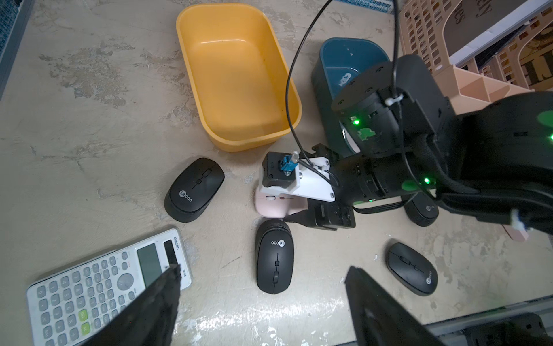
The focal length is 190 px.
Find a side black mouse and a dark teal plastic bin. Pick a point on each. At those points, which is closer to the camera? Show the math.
Side black mouse: at (194, 188), depth ≈ 28.2 cm
Dark teal plastic bin: at (346, 55), depth ≈ 41.3 cm
Depths: 28.2 < 41.3
Closer: side black mouse
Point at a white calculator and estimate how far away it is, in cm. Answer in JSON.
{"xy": [77, 299], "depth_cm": 22.8}
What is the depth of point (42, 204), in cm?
25.5
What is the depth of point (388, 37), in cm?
52.4
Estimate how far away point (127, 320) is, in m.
0.062
